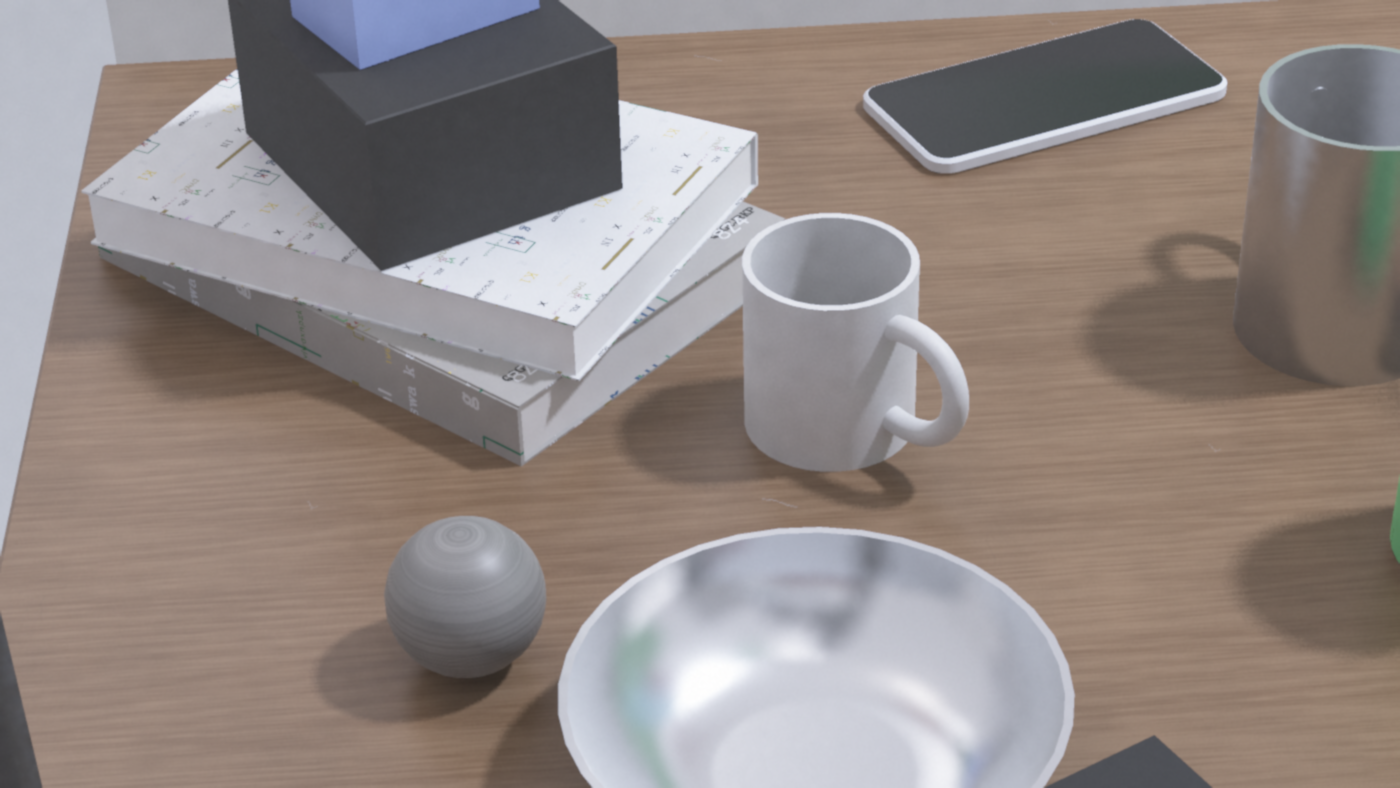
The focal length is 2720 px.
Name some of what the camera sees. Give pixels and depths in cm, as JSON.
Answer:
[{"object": "phone", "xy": [1042, 95], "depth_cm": 126.1}]

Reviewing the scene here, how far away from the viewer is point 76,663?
966mm

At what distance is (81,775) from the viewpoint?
92.0 cm

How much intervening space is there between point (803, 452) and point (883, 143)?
248 millimetres

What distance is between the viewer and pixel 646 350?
109.8 cm

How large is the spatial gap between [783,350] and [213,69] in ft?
1.383

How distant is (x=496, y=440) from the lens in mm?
1056

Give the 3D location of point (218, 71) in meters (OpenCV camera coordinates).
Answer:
(-0.233, -0.156, 1.313)

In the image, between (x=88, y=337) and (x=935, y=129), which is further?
(x=935, y=129)

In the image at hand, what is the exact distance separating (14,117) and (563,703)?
2.407 m

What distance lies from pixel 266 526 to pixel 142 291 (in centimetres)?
17.8

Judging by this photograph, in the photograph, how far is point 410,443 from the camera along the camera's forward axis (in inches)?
42.02

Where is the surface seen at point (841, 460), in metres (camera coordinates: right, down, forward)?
(0.054, 0.026, 1.044)

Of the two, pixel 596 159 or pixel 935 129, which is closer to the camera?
pixel 596 159

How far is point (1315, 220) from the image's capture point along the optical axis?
104.7 centimetres

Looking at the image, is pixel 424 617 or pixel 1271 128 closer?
pixel 424 617

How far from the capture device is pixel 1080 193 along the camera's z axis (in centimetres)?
120.7

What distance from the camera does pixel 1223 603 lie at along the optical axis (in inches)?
38.55
